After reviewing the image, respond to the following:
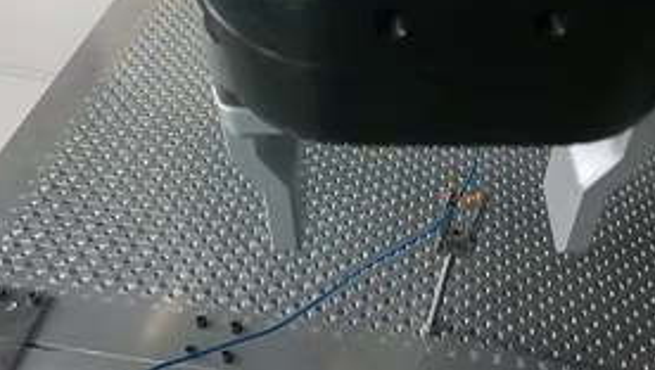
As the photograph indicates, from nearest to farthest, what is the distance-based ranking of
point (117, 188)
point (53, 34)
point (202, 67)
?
point (117, 188) < point (202, 67) < point (53, 34)

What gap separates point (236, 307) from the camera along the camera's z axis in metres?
0.639

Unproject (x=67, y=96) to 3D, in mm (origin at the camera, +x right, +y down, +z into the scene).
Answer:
(-292, -100, 840)

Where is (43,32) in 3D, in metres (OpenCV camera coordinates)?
(-0.702, -0.379, 1.861)

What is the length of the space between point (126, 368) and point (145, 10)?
55.6 cm

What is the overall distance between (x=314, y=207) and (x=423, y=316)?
0.167m

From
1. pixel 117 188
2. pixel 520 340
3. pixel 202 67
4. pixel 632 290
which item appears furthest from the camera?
pixel 202 67

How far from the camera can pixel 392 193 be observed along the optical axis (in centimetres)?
75.9

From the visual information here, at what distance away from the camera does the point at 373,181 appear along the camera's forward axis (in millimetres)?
769

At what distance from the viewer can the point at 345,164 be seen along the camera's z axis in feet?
2.579

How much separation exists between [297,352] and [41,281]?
234 millimetres

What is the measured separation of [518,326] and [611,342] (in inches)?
3.31

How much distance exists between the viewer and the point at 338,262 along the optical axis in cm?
68.4

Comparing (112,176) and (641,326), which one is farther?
(112,176)

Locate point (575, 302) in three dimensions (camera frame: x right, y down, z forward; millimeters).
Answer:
(234, 111, 665)

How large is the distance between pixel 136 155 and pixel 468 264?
1.196 ft

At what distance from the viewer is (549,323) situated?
64.4cm

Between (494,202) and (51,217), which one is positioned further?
(494,202)

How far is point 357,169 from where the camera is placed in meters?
0.783

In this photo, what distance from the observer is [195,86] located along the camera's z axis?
0.870m

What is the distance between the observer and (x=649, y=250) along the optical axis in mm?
719

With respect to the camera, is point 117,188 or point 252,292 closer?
point 252,292

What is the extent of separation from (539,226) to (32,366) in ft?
1.599
